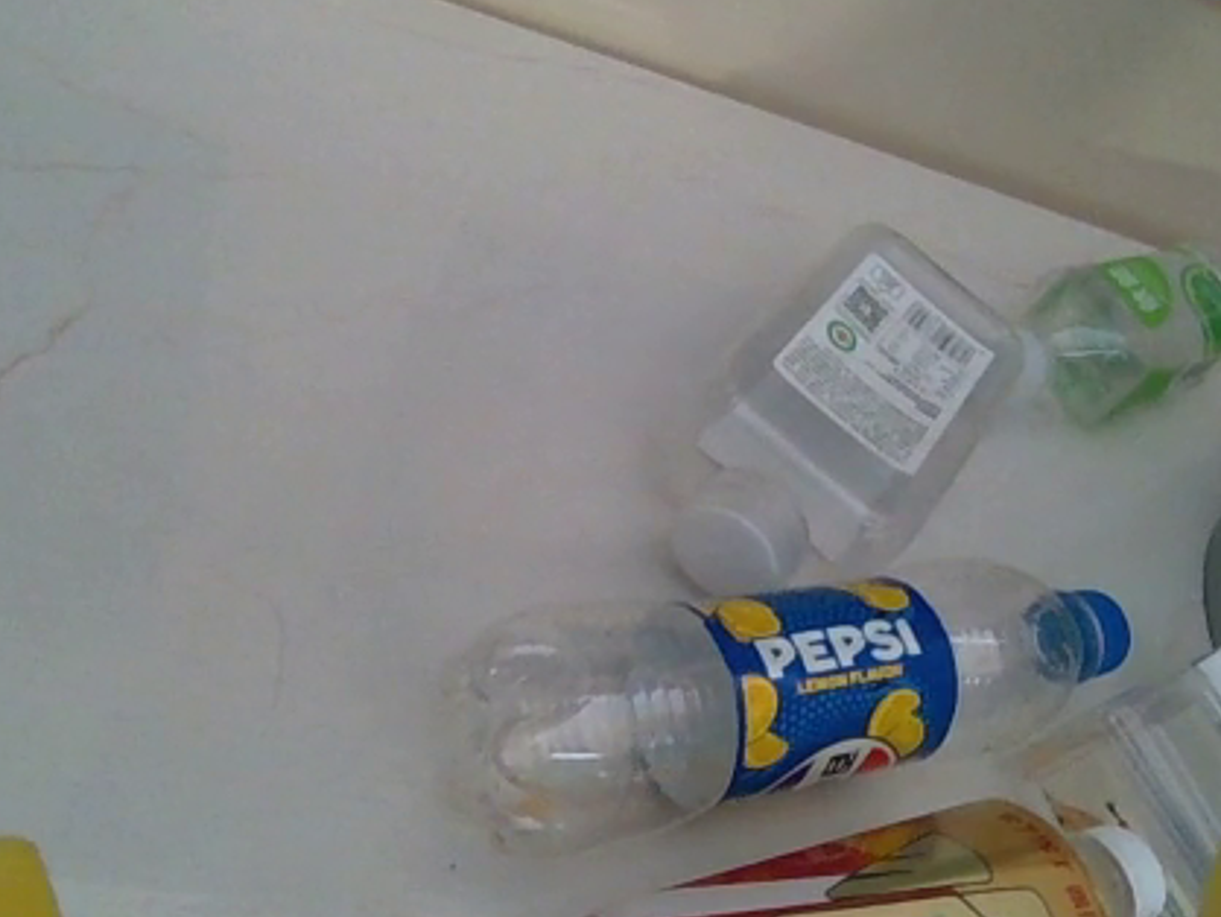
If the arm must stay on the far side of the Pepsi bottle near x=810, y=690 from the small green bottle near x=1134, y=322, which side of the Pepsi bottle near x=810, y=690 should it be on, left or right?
left
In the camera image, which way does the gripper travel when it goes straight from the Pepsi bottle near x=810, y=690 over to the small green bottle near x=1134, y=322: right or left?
right
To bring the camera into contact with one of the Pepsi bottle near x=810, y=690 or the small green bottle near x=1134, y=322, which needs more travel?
the small green bottle
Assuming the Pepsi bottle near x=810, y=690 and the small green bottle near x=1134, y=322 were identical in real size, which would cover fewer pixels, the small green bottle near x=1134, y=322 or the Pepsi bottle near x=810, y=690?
the small green bottle
